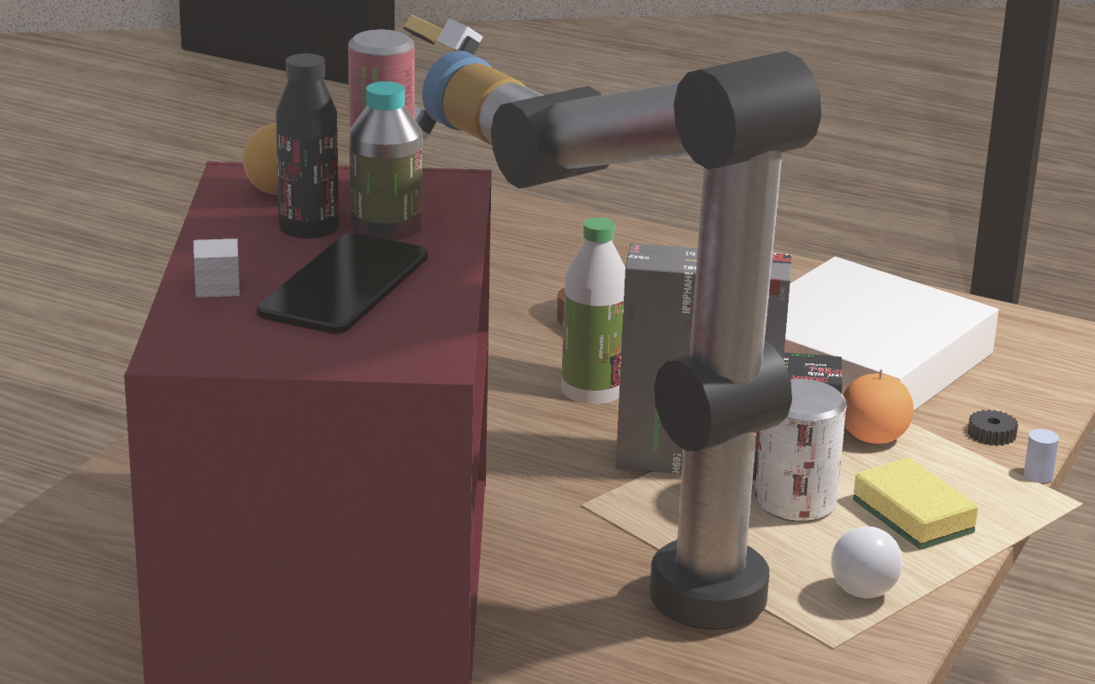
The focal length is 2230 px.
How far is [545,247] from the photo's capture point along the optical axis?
2.516 metres

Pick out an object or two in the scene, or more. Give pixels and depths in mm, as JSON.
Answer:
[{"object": "box", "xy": [887, 327], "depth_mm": 2239}, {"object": "phone", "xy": [342, 283], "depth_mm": 1678}]

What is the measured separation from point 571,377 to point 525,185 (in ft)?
1.038

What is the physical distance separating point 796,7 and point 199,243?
391.4cm

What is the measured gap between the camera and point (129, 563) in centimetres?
190.9

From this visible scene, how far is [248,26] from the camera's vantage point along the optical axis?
4.951 meters

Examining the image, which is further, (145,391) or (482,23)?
(482,23)

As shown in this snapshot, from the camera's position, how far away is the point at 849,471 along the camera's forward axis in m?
2.080

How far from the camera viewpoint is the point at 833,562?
187.5cm

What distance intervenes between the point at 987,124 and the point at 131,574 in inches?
127.59

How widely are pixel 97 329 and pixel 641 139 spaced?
2.203 meters

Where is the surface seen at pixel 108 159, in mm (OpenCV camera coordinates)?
(-881, -366, 4475)

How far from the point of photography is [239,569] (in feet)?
5.335

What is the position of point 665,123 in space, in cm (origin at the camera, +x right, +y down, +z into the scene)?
(9.2, -16.9, 172.6)

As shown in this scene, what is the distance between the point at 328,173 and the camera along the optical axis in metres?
1.753

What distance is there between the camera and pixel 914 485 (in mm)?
2004

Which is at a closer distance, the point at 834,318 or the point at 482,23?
the point at 834,318

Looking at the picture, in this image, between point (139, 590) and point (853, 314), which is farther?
point (853, 314)
